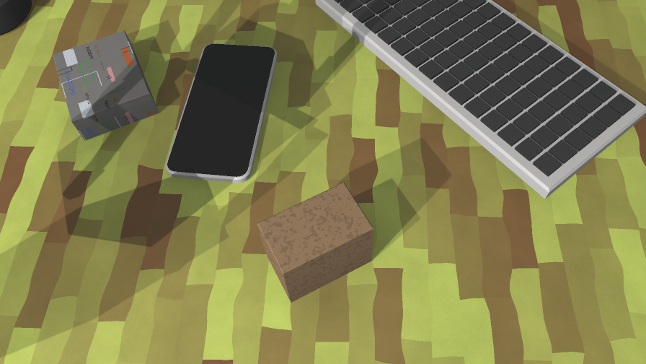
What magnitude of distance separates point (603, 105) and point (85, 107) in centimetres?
44.6

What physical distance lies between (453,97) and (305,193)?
156 millimetres

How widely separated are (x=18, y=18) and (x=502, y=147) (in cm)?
49.6

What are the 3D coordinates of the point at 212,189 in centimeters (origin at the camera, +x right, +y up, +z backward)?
(-9.3, -0.6, -46.0)

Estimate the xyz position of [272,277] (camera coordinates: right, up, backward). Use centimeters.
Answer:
(-3.9, -7.3, -41.7)

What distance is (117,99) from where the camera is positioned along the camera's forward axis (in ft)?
1.57

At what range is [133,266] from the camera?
0.43 metres

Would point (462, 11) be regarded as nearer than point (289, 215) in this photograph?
No

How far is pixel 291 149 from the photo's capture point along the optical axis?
1.569 ft

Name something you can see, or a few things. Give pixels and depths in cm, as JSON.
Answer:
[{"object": "keyboard", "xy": [496, 81], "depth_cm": 49.1}, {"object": "phone", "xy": [223, 114], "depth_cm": 49.1}, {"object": "box", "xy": [104, 85], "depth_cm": 48.7}]

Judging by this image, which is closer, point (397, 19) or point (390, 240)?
point (390, 240)

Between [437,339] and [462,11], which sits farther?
[462,11]

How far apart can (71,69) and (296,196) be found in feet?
0.79

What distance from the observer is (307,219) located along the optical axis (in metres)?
0.38

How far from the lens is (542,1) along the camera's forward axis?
0.56 meters

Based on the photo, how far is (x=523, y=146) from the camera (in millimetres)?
450

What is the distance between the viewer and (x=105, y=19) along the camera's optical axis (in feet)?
1.89

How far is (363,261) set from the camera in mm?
412
